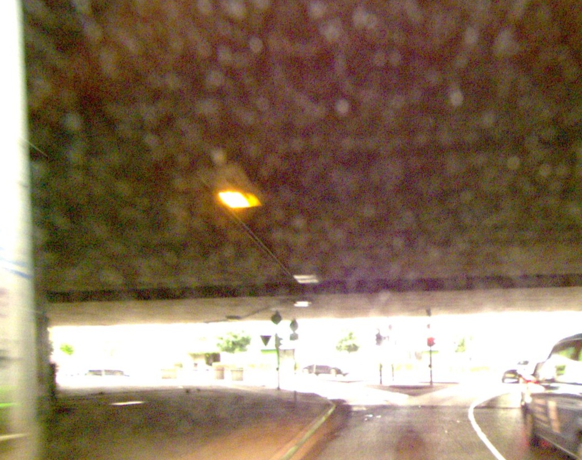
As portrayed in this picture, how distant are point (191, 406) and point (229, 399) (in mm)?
2660

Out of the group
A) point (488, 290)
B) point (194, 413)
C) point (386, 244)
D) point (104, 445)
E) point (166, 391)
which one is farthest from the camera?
point (166, 391)

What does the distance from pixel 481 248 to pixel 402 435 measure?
16.8 feet

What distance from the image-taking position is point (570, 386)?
5.44m

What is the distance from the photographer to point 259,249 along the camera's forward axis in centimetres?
1288

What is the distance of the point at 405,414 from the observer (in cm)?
1418

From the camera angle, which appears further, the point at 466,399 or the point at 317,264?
the point at 466,399

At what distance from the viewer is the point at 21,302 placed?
5.59m

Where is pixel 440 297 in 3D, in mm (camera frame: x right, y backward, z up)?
(6862, -22383, -2894)

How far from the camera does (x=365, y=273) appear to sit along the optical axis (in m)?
15.9

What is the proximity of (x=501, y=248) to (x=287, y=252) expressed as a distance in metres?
5.43

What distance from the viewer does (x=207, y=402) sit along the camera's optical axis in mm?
18955

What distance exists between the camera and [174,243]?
12.5 meters

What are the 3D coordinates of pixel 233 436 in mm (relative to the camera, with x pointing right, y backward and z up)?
(-1226, -10377, -4272)

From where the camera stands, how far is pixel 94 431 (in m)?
12.1

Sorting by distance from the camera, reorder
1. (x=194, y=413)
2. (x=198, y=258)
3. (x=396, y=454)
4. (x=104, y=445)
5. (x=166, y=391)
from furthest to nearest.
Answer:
(x=166, y=391) → (x=194, y=413) → (x=198, y=258) → (x=104, y=445) → (x=396, y=454)

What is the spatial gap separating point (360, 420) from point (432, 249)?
4783mm

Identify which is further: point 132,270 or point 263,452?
point 132,270

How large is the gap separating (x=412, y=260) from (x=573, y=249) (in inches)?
165

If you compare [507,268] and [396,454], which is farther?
[507,268]

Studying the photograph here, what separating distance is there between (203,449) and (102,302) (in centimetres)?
1714

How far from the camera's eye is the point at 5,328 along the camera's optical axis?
16.8ft

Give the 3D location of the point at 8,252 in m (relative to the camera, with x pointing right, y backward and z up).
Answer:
(-2.55, -5.32, -0.27)
